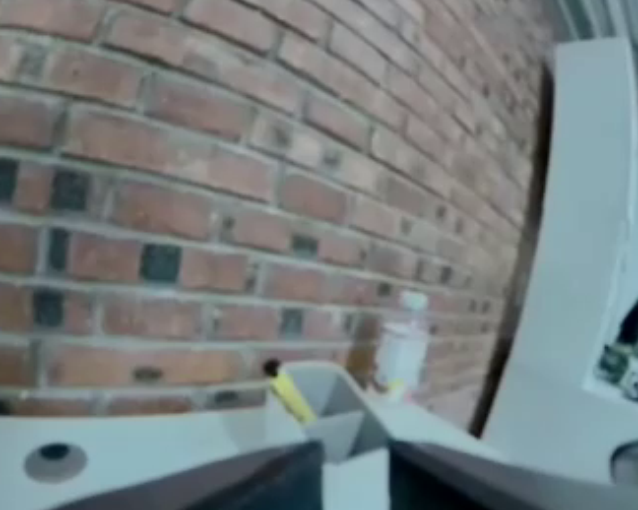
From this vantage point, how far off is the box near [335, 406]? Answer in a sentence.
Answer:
The box near [335, 406] sits 30.0 centimeters from the camera.
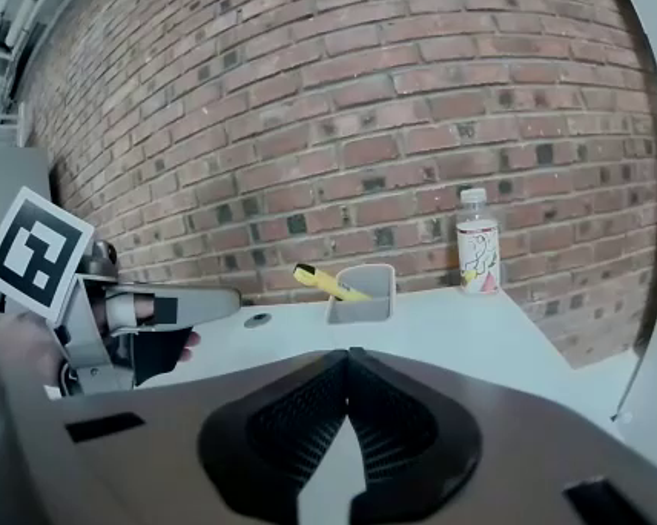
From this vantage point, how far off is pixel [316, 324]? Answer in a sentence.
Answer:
Pixel [316, 324] sits 41.6 centimeters from the camera.
